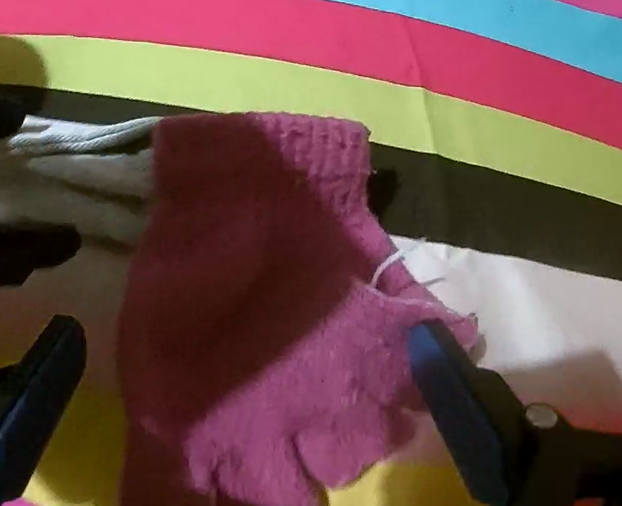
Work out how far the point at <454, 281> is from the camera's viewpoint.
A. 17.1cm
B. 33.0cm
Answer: A. 17.1cm
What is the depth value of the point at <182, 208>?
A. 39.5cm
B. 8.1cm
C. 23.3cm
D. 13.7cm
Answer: D. 13.7cm
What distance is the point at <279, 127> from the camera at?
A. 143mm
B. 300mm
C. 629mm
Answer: A. 143mm
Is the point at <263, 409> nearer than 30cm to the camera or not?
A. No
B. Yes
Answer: B. Yes
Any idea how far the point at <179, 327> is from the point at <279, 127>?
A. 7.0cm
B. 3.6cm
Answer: A. 7.0cm
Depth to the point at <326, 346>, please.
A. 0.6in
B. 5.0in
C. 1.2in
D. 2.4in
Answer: B. 5.0in
